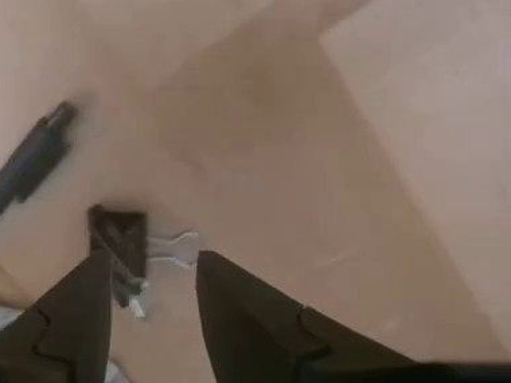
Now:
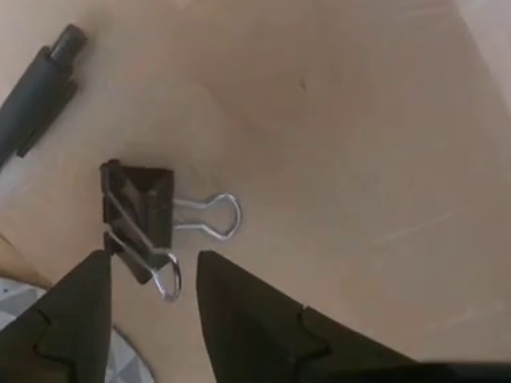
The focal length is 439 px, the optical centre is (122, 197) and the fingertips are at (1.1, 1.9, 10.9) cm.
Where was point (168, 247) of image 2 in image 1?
[143, 277]
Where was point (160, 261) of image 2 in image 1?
[137, 289]
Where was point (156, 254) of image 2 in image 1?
[134, 283]
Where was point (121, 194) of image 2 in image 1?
[105, 233]
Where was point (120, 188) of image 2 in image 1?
[104, 228]
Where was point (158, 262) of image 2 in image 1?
[135, 289]
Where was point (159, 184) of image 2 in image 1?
[135, 225]
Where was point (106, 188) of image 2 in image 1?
[93, 228]
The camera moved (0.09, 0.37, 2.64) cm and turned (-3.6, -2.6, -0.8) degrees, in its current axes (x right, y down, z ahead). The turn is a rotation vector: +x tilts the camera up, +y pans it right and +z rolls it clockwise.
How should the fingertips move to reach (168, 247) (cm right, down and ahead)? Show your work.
Match in image 1: (143, 277)
Lens distortion: small
Corrected for the turn = (143, 277) rotated by (3.6, 2.6, 0.8) degrees = (162, 249)
Shift in x = 162 − 168 = -6 px, too small to triangulate
Depth ≈ 11.9 cm
Right of the camera = (x − centre x) × depth ÷ focal length = (168 − 122) × 11.9 ÷ 439 = 1.2 cm
Down from the camera = (y − centre y) × depth ÷ focal length = (247 − 197) × 11.9 ÷ 439 = 1.4 cm
From the fingertips = (right, down, depth) − fingertips = (1.2, 1.4, 11.9) − (1.1, 1.9, 10.9) = (0.1, -0.5, 1.0) cm
Between the fingers? maybe
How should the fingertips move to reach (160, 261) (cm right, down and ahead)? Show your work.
Match in image 1: (137, 289)
Lens distortion: small
Corrected for the turn = (137, 289) rotated by (3.6, 2.6, 0.8) degrees = (156, 261)
Shift in x = 156 − 160 = -4 px, too small to triangulate
Depth ≈ 12.1 cm
Right of the camera = (x − centre x) × depth ÷ focal length = (160 − 122) × 12.1 ÷ 439 = 1.0 cm
Down from the camera = (y − centre y) × depth ÷ focal length = (261 − 197) × 12.1 ÷ 439 = 1.8 cm
From the fingertips = (right, down, depth) − fingertips = (1.0, 1.8, 12.1) − (1.1, 1.9, 10.9) = (-0.1, -0.1, 1.2) cm
Between the fingers? maybe
